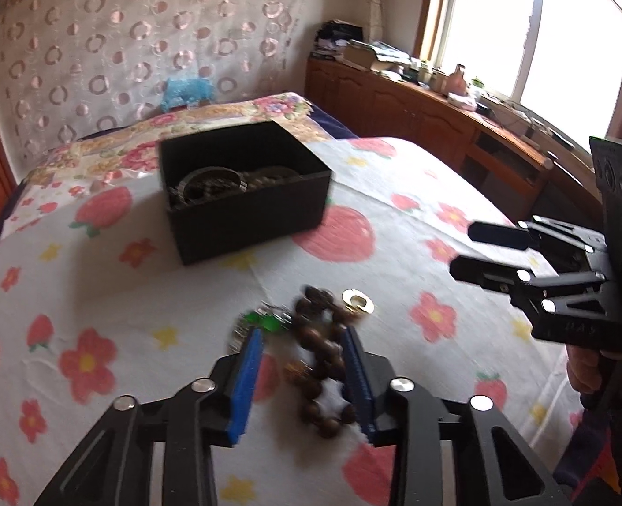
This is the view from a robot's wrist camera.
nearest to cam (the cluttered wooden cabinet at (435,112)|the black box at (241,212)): black box
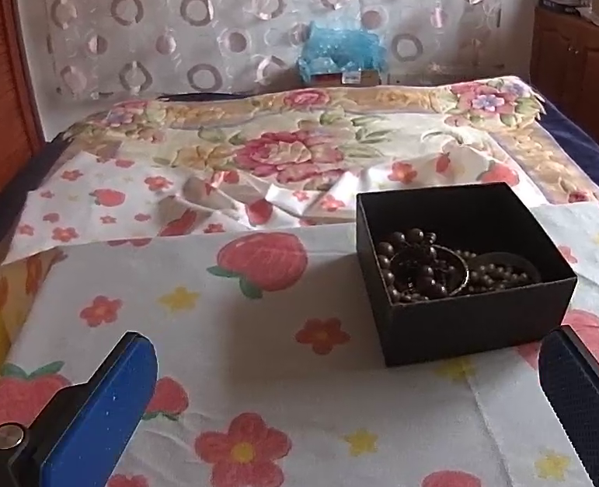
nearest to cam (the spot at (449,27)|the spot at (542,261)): spot at (542,261)
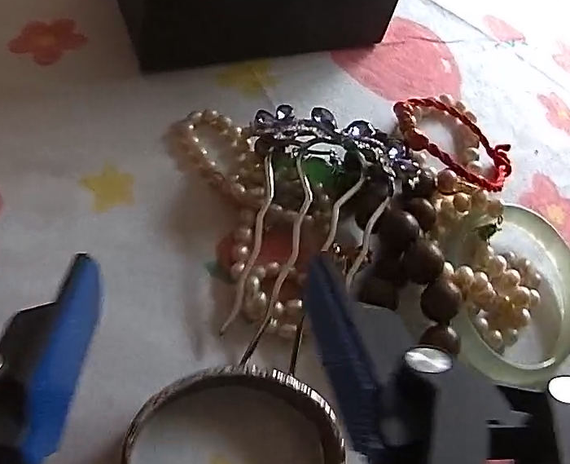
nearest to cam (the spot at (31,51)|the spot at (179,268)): spot at (179,268)
